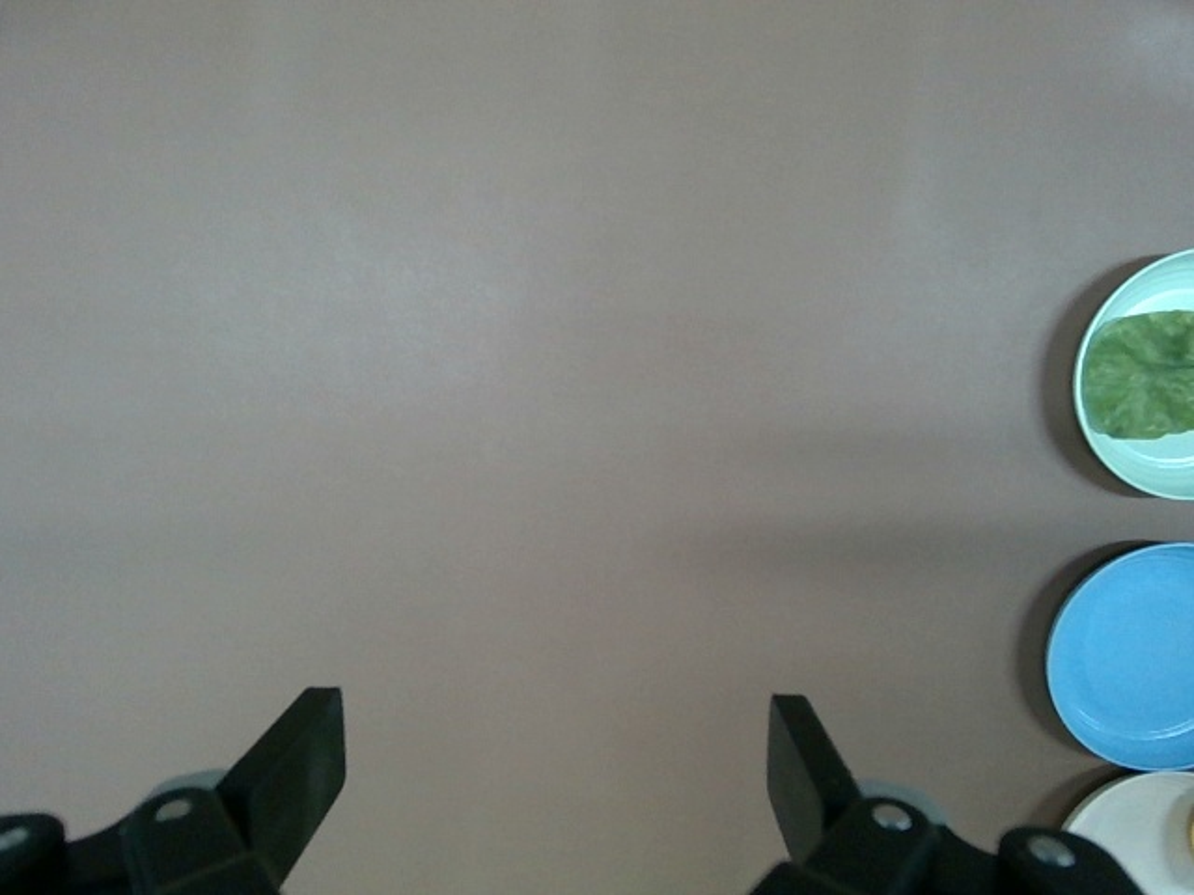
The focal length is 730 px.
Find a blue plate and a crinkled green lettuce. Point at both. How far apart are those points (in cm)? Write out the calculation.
Blue plate: pixel (1127, 653), depth ≈ 60.8 cm
Crinkled green lettuce: pixel (1142, 373), depth ≈ 57.8 cm
Offset in the image plane ≈ 23.4 cm
Depth offset = 60.8 − 57.8 = 3.0 cm
Straight-line distance = √(offset in the image plane² + depth offset²) = √(23.4² + 3.0²) = 23.6 cm
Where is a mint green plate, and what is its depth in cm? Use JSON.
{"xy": [1155, 470], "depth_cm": 59.0}
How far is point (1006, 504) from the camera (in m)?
0.60
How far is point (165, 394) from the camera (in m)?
0.60
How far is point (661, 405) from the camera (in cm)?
59.8
